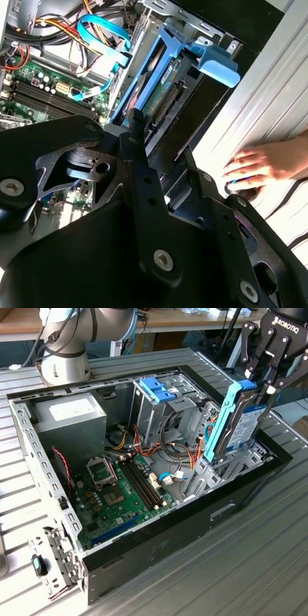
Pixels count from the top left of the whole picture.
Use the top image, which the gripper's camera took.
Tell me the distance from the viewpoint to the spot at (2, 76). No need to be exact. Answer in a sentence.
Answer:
Seen from the camera, the spot at (2, 76) lies at a depth of 372 millimetres.
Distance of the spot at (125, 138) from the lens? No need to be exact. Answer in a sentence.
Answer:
The spot at (125, 138) sits 122 millimetres from the camera.
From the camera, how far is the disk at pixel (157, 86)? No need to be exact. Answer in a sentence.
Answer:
The disk at pixel (157, 86) is at a depth of 163 millimetres.
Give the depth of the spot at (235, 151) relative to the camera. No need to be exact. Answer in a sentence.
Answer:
The camera is separated from the spot at (235, 151) by 516 millimetres.
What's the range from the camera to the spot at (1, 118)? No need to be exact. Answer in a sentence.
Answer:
The distance from the camera to the spot at (1, 118) is 388 millimetres.
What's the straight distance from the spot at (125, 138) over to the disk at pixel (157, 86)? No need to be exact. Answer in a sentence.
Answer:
The segment joining the spot at (125, 138) and the disk at pixel (157, 86) has a length of 56 millimetres.
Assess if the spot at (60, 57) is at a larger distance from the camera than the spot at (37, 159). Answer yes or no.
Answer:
yes
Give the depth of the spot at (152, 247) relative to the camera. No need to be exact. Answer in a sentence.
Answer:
The spot at (152, 247) is at a depth of 66 millimetres.
